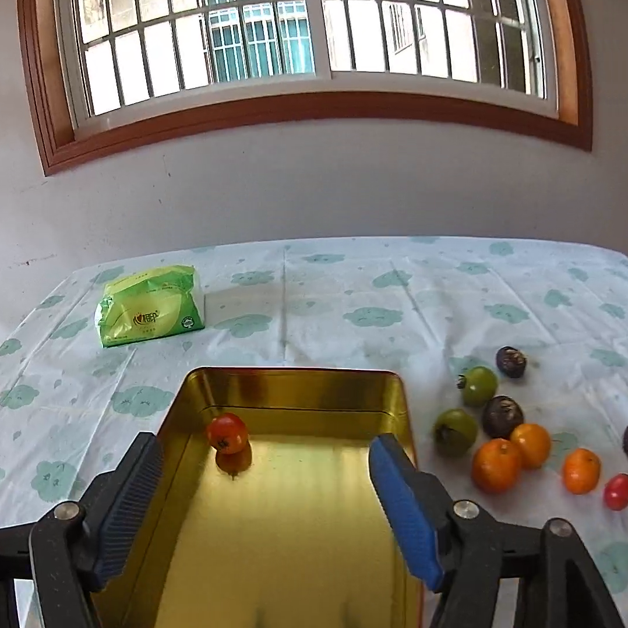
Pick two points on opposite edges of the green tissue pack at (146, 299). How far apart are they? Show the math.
Real size ≈ 8.5 cm
Opposite edges: (141, 271), (155, 338)
Apparent size = sqrt((155 - 141)^2 + (338 - 271)^2) = 68 px
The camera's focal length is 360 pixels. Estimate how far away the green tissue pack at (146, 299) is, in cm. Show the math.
Distance = focal length * real size / apparent size = 360 * 8.5 / 68 = 45.0 cm
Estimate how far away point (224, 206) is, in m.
0.837
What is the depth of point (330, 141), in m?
0.721
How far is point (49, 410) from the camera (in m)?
0.346
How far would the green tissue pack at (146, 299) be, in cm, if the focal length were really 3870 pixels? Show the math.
Distance = focal length * real size / apparent size = 3870 * 8.5 / 68 = 483.8 cm
